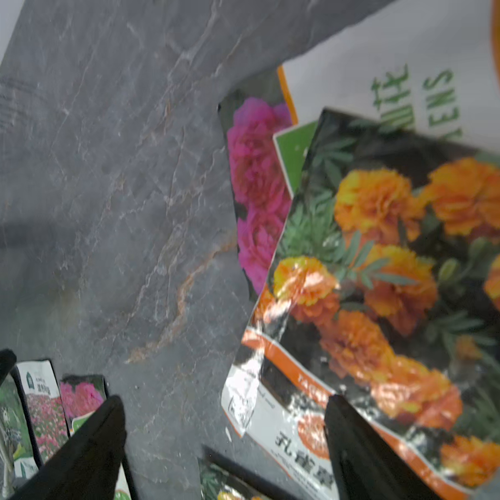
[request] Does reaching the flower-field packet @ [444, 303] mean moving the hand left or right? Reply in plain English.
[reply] Right, judging by the image.
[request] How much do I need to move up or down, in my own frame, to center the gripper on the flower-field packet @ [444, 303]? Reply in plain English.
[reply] That's 26 mm up, gripper frame.
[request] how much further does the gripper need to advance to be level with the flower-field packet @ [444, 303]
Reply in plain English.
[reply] About 21 mm along the axis.
